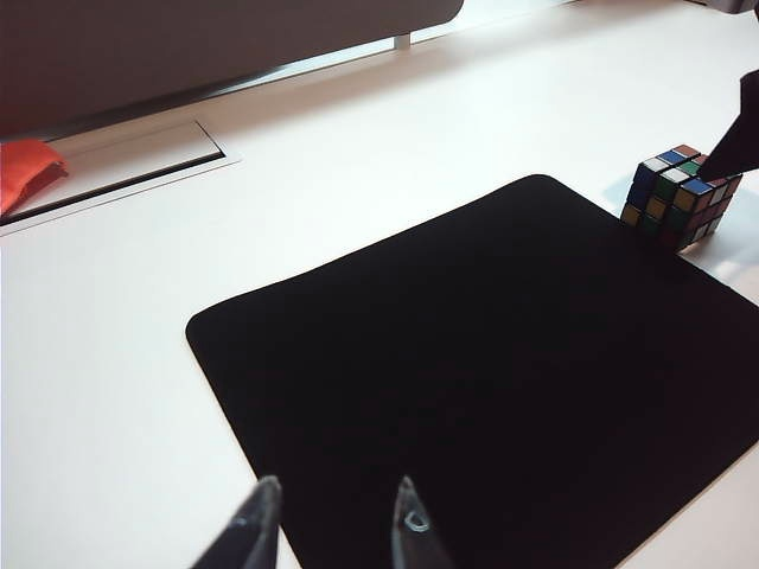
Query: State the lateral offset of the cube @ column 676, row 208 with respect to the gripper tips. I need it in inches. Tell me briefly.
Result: 9.3 in to the right, roughly.
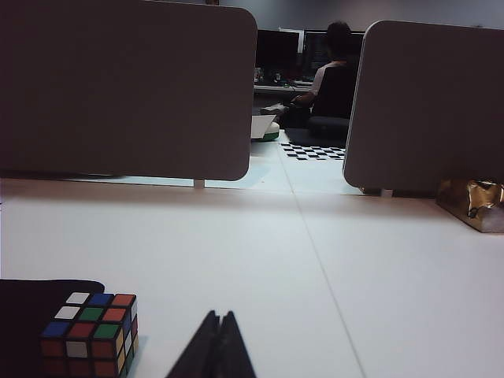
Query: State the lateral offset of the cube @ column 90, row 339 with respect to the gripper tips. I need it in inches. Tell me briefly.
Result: 4.6 in to the left, roughly.
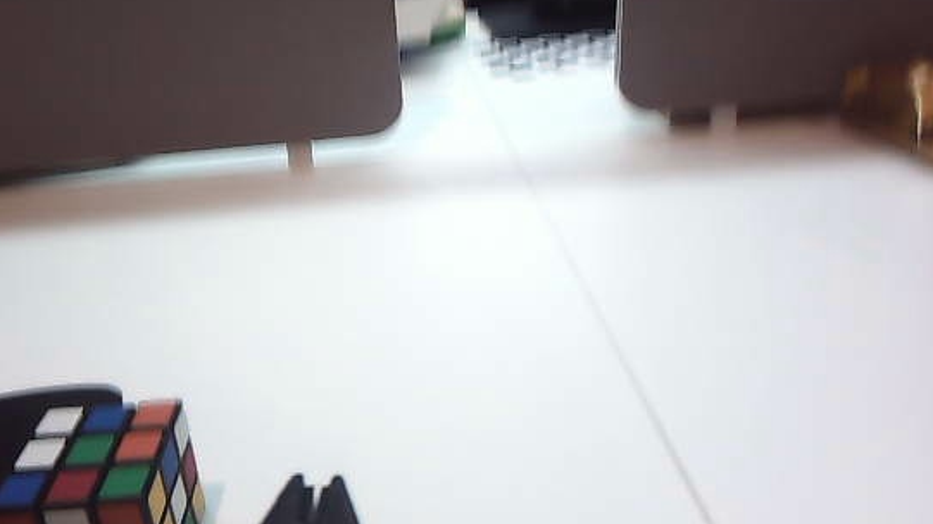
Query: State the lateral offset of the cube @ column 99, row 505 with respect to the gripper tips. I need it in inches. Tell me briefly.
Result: 3.8 in to the left, roughly.
